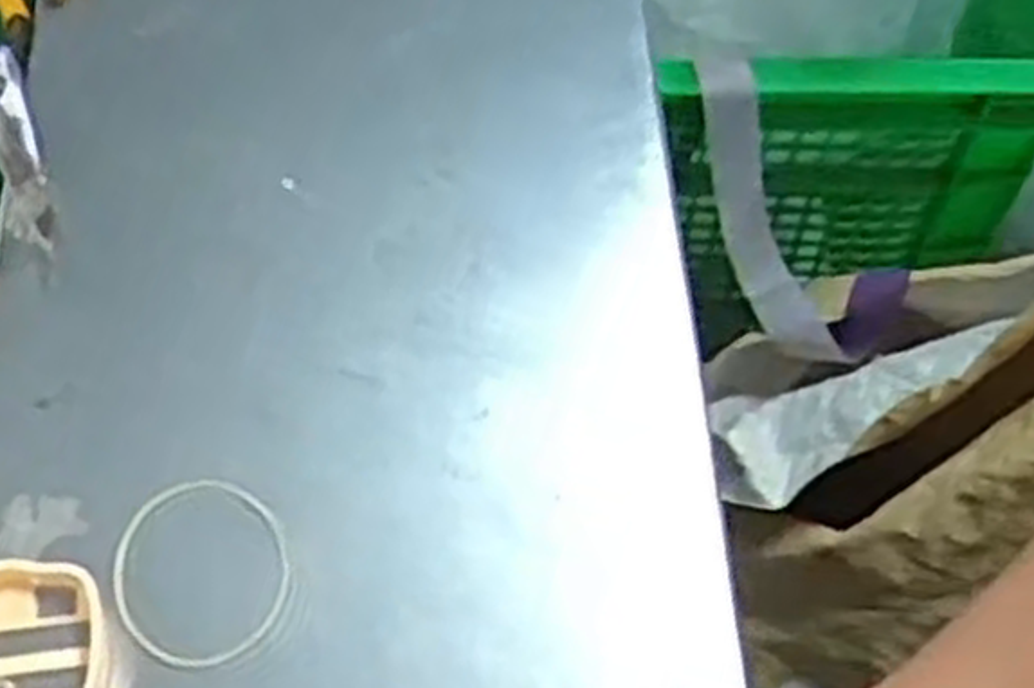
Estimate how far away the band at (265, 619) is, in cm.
43.3
